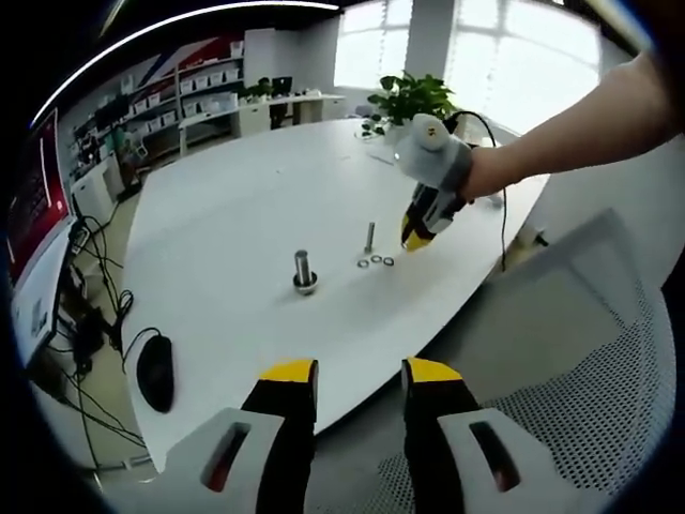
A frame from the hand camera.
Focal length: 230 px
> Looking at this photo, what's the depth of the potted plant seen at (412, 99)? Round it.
77 cm
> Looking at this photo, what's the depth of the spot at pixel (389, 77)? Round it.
78 cm
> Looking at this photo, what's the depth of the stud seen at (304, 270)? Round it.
30 cm
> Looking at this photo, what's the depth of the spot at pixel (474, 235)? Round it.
46 cm
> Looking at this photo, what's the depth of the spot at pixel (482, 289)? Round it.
36 cm
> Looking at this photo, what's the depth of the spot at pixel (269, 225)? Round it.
43 cm
